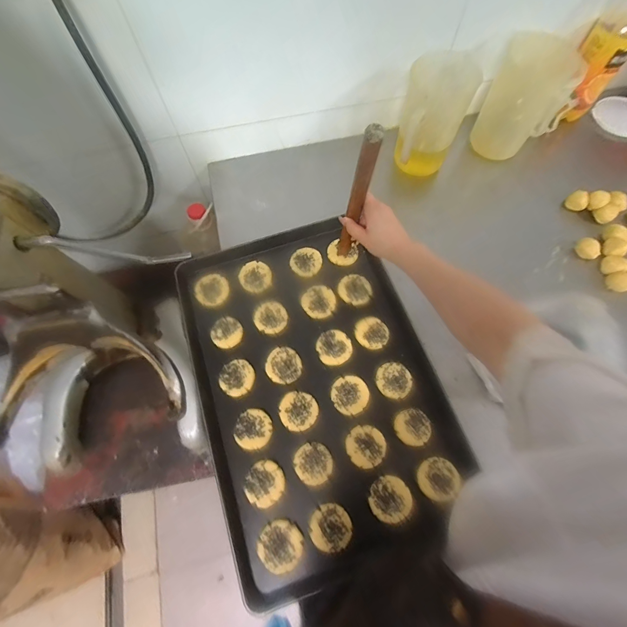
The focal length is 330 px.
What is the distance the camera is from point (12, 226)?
0.540m

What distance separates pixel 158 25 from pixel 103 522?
1.369m

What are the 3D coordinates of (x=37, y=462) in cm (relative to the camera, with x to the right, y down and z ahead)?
(-70.0, 37.9, 84.7)

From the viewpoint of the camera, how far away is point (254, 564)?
489mm

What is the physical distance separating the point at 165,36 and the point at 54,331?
0.605 m

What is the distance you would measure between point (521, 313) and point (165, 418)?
2.938 ft

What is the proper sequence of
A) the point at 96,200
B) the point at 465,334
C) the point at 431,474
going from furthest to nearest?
the point at 96,200, the point at 431,474, the point at 465,334

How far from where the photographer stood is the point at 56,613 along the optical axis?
1053 millimetres

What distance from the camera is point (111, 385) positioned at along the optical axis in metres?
0.900

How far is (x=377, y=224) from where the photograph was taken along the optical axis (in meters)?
0.515

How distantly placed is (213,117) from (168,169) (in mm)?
175

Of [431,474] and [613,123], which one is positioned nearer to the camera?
[431,474]

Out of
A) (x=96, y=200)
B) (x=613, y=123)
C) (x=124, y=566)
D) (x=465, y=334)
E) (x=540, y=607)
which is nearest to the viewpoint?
(x=540, y=607)

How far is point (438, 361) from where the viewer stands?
1.988 ft

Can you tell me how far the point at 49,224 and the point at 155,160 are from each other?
0.294m

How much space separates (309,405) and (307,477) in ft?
0.372

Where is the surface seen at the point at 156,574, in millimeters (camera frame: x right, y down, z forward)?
(-523, 871, 1114)

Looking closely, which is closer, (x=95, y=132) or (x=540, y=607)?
(x=540, y=607)

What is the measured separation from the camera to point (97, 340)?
75.6cm

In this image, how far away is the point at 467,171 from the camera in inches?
34.81

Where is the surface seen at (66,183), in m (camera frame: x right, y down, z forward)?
(-0.546, -0.288, 0.739)

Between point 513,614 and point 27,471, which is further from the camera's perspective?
point 27,471

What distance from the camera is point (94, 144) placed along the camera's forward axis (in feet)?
2.334
